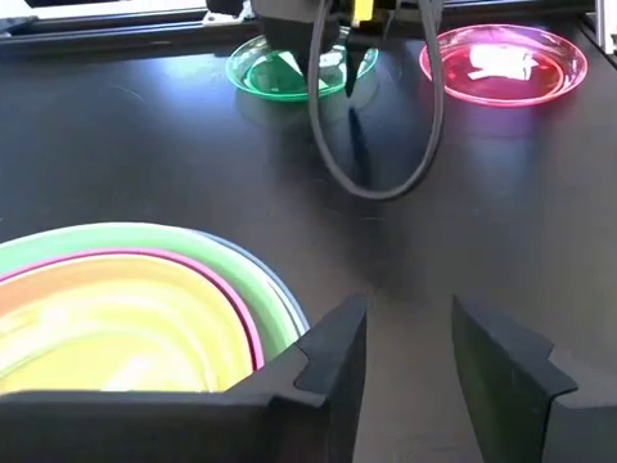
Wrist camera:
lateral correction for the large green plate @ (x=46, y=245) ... left
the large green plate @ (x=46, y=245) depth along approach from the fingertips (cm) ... 12.0
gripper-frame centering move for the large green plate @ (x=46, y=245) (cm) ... left 19.3, then down 2.9
